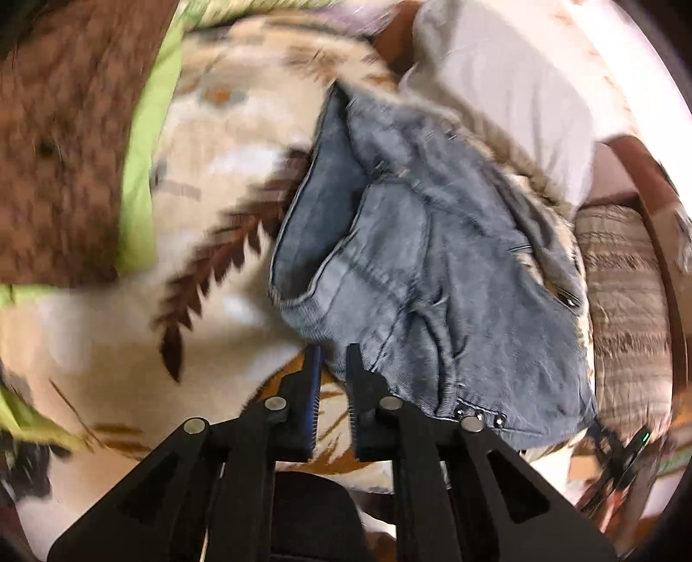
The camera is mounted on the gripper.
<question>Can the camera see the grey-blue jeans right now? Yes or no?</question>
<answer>Yes.</answer>
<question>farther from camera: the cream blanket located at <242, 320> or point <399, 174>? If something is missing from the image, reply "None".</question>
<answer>Point <399, 174>.</answer>
